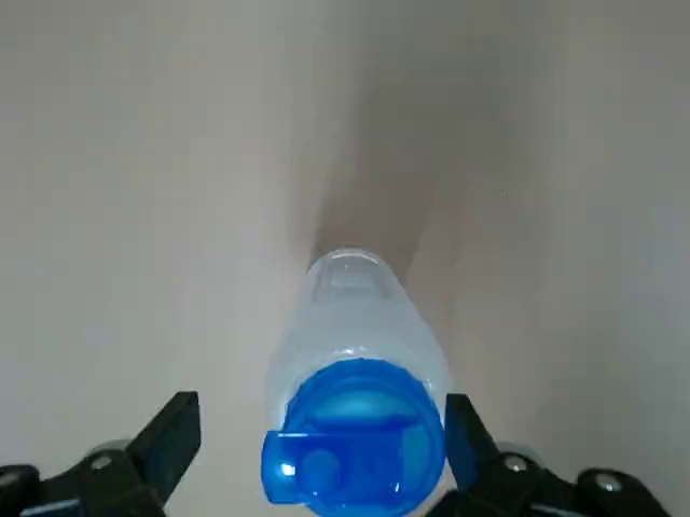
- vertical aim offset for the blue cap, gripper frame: Down by 11 mm.
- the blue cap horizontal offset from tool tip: Right by 12 mm.
